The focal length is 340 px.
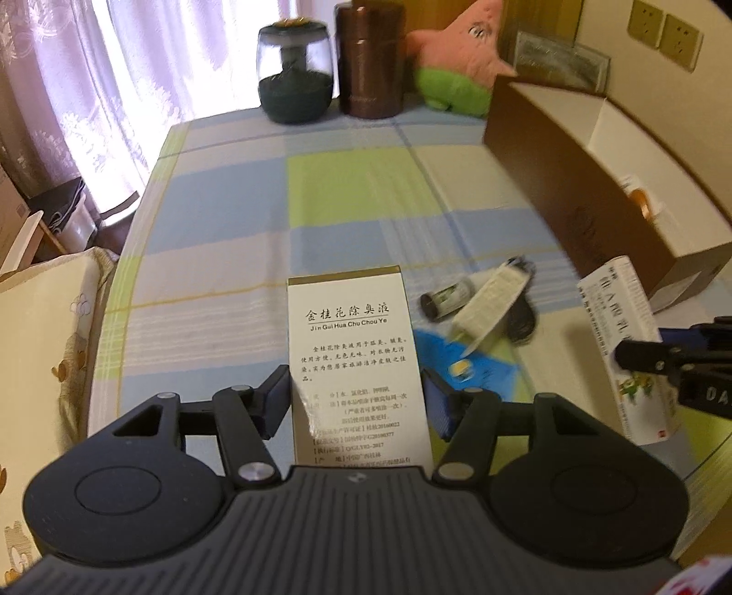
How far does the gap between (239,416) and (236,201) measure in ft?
1.140

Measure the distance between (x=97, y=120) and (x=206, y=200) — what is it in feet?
4.424

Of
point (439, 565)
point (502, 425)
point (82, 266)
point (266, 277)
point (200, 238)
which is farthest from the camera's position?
point (82, 266)

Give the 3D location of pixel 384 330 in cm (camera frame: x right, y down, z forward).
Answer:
(1.2, 1.7, 15.0)

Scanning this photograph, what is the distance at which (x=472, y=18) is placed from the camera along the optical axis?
418 mm

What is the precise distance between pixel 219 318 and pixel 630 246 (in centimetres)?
37.8

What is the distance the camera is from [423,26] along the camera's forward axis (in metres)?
0.462

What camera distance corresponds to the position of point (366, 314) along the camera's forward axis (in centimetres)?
15.5

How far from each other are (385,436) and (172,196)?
1.341 feet

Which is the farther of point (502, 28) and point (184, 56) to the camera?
point (184, 56)

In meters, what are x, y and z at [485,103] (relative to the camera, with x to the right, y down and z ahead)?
(0.210, -0.309, 0.471)

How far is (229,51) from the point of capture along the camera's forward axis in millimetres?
1056

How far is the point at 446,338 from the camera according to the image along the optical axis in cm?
26.0

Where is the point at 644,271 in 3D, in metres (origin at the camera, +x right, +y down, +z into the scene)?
(0.250, -0.017, 0.218)

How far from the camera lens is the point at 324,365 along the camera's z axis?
0.144m

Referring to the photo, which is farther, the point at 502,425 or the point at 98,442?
the point at 502,425

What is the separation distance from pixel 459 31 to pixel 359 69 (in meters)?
0.195

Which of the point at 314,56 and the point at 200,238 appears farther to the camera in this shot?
the point at 314,56

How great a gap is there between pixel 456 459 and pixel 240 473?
4.5cm

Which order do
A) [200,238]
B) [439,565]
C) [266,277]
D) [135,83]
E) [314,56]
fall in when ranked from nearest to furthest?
1. [439,565]
2. [266,277]
3. [200,238]
4. [314,56]
5. [135,83]

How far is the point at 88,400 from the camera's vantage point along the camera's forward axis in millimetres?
556

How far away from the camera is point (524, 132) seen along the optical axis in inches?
13.93

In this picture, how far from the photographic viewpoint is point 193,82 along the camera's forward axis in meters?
1.115
